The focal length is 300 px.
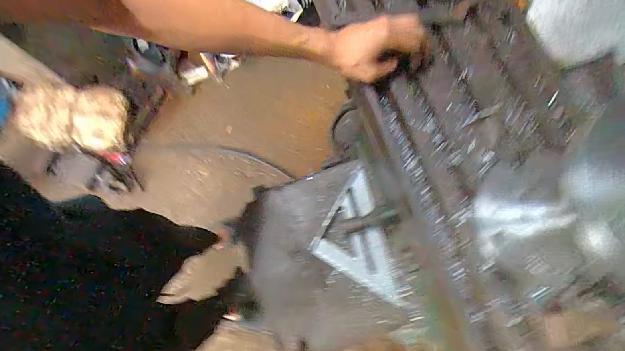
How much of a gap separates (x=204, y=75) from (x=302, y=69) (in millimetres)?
502

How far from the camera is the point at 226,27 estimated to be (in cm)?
34.5

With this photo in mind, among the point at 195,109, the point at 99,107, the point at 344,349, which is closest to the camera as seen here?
the point at 344,349

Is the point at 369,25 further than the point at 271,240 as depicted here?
No

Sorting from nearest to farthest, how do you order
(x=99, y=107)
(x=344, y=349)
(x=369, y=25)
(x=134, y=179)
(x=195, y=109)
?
(x=369, y=25)
(x=344, y=349)
(x=99, y=107)
(x=134, y=179)
(x=195, y=109)

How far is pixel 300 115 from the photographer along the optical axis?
5.092 ft

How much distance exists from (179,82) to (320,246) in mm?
1328

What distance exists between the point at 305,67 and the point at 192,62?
1.871 ft

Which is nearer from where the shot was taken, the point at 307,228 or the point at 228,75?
the point at 307,228

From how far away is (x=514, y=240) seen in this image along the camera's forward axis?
362 millimetres

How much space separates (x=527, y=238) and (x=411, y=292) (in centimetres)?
21.8

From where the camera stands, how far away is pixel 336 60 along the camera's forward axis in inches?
15.97

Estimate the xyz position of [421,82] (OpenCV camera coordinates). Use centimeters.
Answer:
(15.4, -13.1, 43.0)

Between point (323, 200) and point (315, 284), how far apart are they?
0.477 ft

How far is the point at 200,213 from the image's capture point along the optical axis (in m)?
1.417

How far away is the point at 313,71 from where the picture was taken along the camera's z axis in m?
1.348

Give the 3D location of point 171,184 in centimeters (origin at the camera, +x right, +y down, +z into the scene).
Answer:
(-65.8, 4.0, 141.8)

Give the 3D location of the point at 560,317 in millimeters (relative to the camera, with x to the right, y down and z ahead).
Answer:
(274, 158, 338)

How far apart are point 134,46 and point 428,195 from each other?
1.519 metres

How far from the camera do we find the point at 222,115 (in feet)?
5.125

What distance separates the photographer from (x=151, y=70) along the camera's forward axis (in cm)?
146.7

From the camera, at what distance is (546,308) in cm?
34.4
